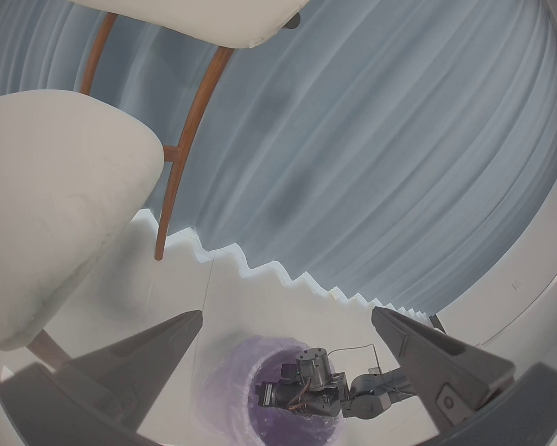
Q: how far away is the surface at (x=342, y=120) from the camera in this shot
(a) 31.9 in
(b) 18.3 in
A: (b)
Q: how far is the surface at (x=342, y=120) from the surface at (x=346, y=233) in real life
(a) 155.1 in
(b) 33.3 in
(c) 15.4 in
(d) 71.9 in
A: (c)
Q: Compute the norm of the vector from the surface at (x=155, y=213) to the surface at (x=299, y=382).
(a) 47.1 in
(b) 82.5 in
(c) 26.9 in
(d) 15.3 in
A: (c)
